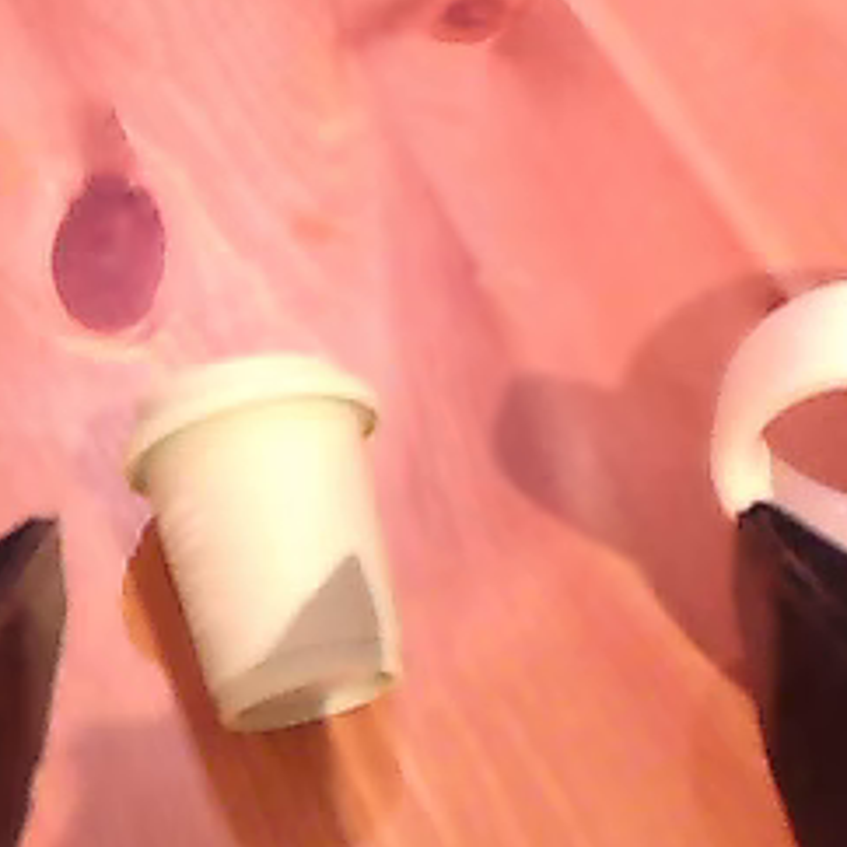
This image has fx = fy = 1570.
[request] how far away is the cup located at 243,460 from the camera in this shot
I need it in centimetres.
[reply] 20.4
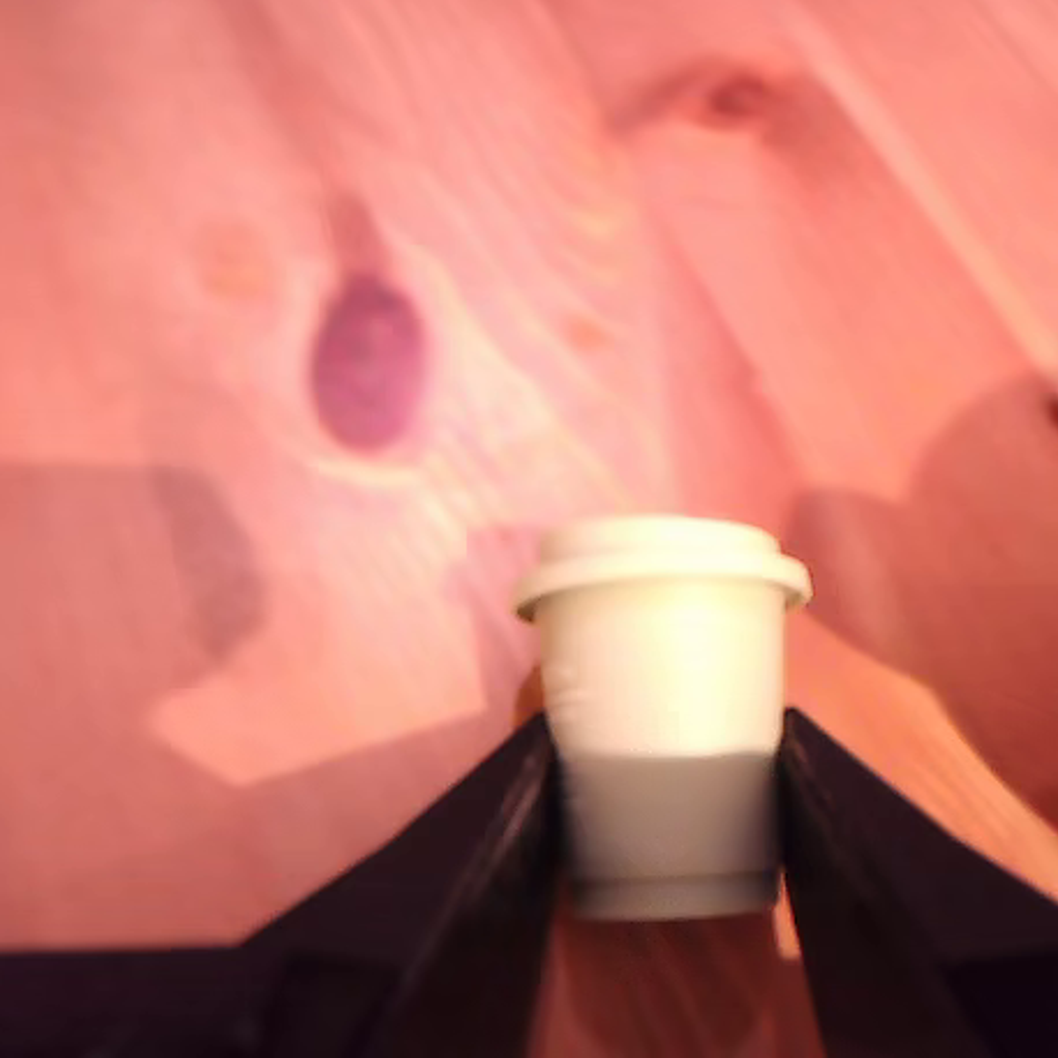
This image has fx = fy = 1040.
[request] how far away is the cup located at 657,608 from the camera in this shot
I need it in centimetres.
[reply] 11.5
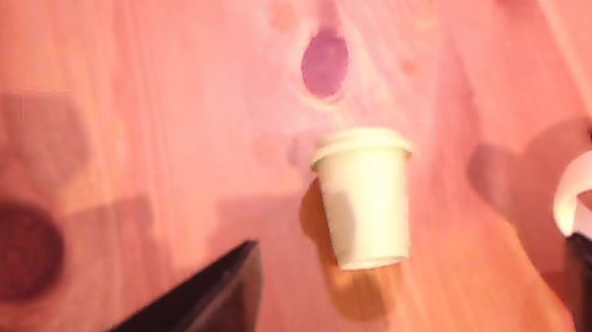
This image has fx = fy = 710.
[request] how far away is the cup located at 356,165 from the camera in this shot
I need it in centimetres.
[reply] 23.5
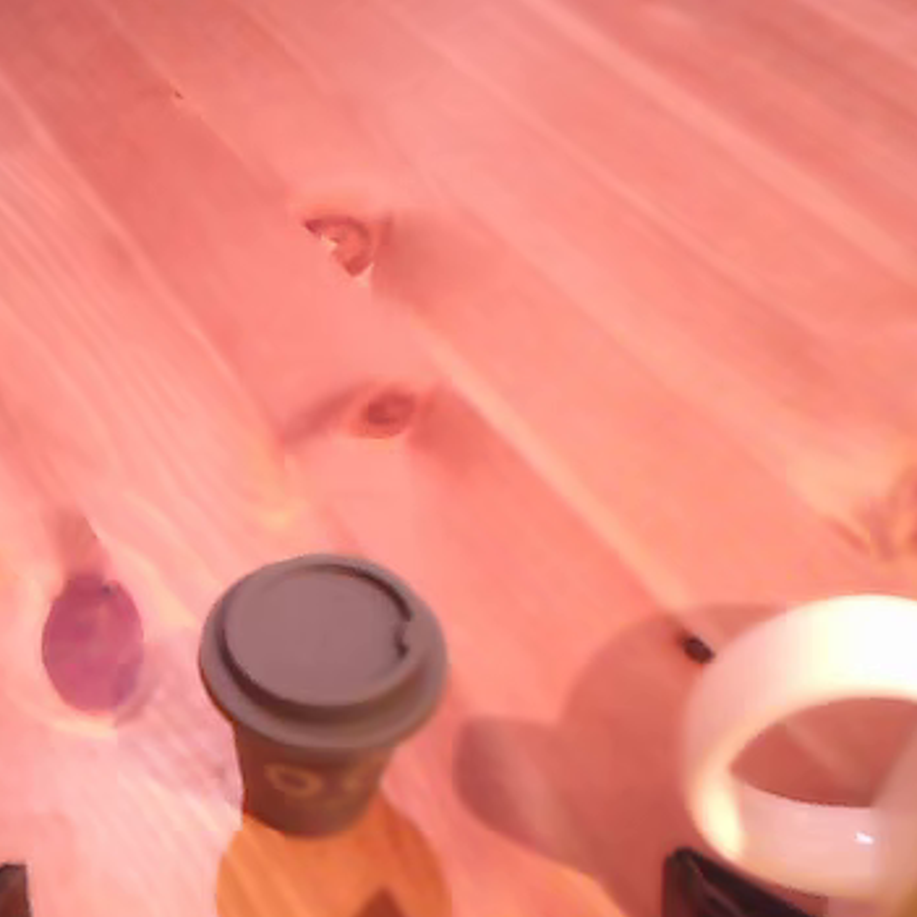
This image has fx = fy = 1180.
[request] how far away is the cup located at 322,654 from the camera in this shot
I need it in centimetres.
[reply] 16.7
